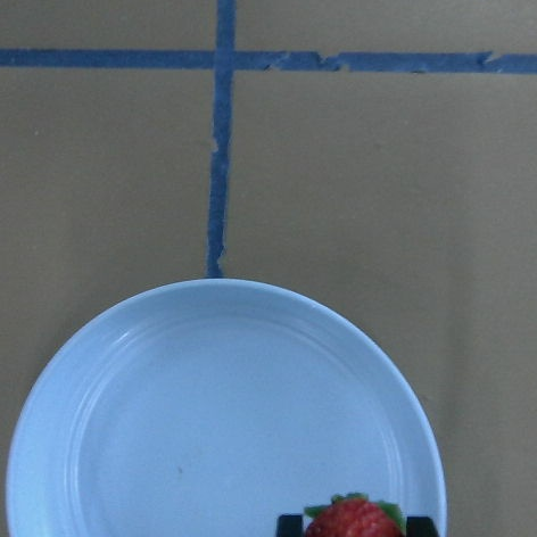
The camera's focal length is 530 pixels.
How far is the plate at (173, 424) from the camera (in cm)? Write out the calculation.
True size ≈ 18.3 cm
Edges: (23, 407), (421, 407)
Size in pixels = 421 - 23 = 398 px
Distance from the camera = focal length * true size / size in pixels = 530 * 18.3 / 398 = 24.4 cm
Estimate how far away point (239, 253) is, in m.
0.267
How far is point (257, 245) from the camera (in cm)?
26.6
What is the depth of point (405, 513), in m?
0.246
